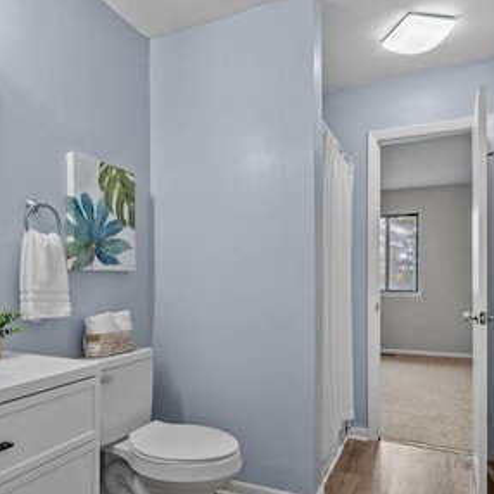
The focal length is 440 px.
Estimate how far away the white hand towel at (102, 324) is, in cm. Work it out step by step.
Opposite edges: (83, 323), (115, 323)
True span ≈ 14.3 cm
Apparent span = 115 - 83 = 32 px
Distance from the camera = focal length · true span / apparent span = 440 · 14.3 / 32 = 196.6 cm
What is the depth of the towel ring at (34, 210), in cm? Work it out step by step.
Opposite edges: (23, 220), (61, 220)
True span ≈ 15.4 cm
Apparent span = 61 - 23 = 38 px
Distance from the camera = focal length · true span / apparent span = 440 · 15.4 / 38 = 178.3 cm
